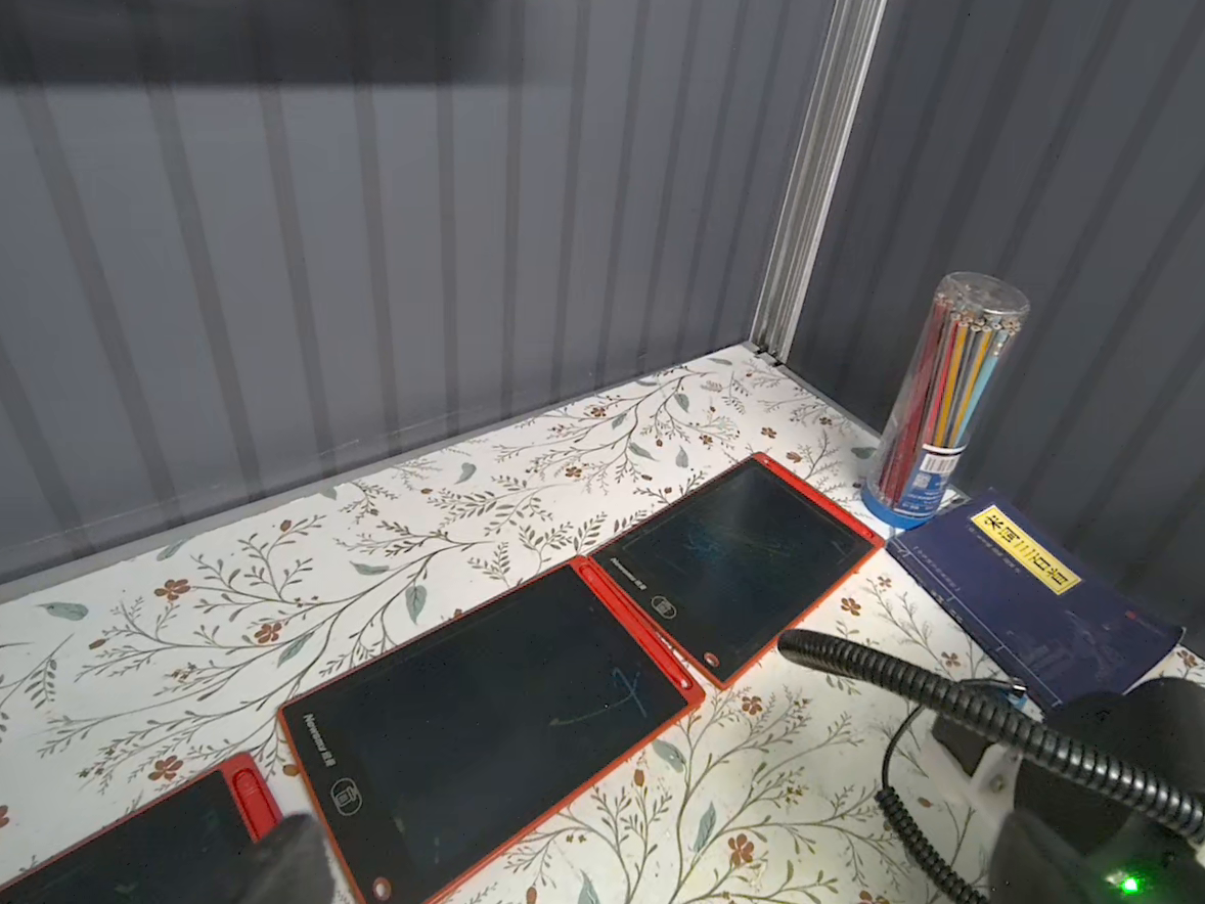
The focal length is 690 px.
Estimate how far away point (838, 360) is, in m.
0.82
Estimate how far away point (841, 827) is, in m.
0.40
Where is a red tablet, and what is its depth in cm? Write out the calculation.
Position in the image: (453, 741)
Edge pixels: (413, 641), (545, 818)
Size in pixels = sqrt((545 - 413)**2 + (818 - 641)**2) = 221 px
Actual size ~ 13.6 cm
Depth = focal length * actual size / size in pixels = 690 * 13.6 / 221 = 42.5 cm
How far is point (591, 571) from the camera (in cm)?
51.5
